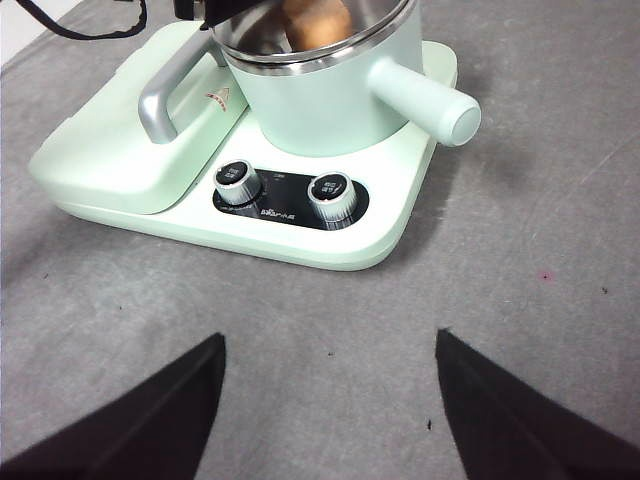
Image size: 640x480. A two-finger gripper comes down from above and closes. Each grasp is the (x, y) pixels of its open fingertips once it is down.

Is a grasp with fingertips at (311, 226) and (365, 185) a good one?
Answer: Yes

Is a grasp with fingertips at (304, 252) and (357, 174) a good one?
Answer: No

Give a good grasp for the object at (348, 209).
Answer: [[299, 213], [369, 189]]

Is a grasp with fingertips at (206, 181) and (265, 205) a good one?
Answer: Yes

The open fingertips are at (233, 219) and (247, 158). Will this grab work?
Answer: No

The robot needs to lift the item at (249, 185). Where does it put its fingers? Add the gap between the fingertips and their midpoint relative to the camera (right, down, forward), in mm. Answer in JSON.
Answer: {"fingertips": [[221, 207], [254, 167]], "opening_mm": 47, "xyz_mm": [-73, -42, 369]}

